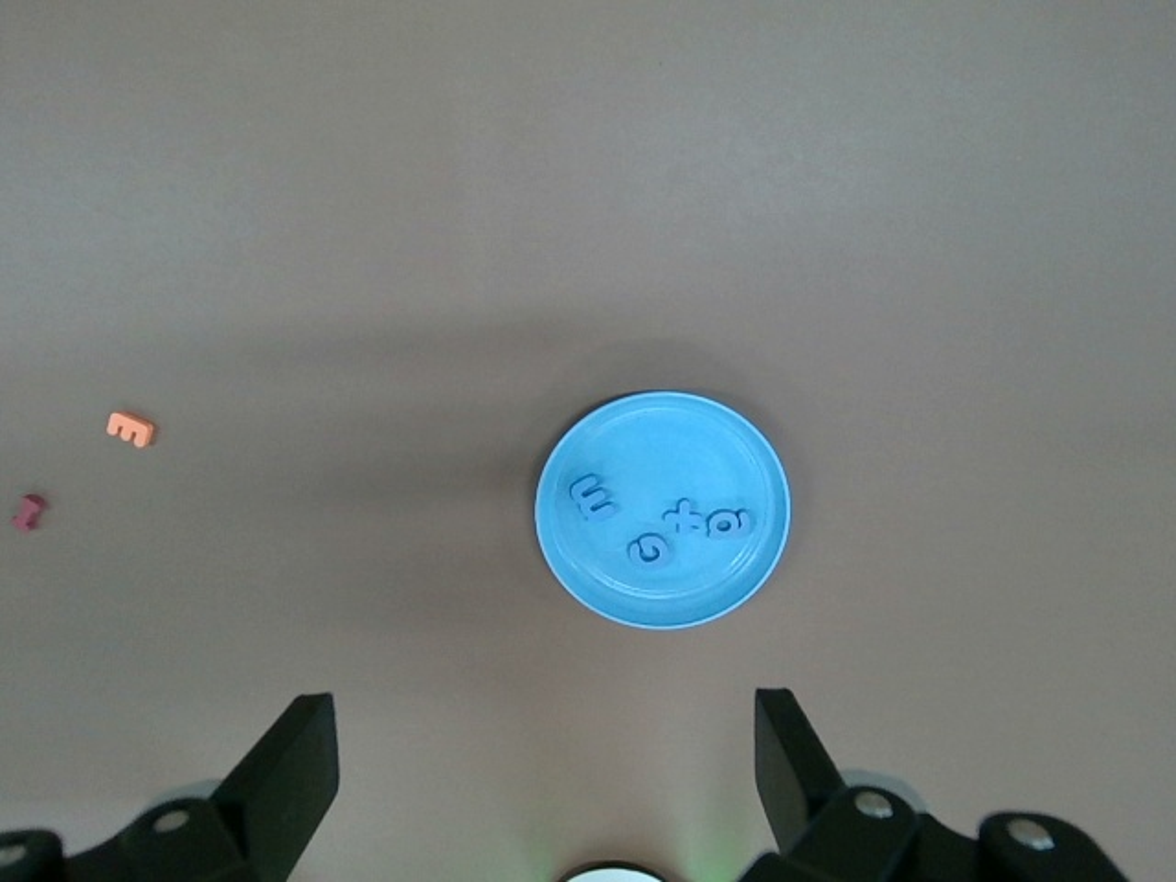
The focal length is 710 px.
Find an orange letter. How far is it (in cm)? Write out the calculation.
Position in the image: (129, 432)
Edge pixels: (109, 419), (153, 438)
Apparent size = √((153 − 109)² + (438 − 419)²) = 48 px
True size ≈ 3.8 cm
Distance from the camera = focal length × true size / apparent size = 710 × 3.8 / 48 = 56.2 cm
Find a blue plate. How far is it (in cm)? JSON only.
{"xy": [662, 432], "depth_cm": 55.1}
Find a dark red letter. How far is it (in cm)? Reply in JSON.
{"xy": [32, 513], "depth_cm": 59.6}
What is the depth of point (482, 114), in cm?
49.8
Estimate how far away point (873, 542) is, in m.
0.571
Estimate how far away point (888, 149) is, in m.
0.490
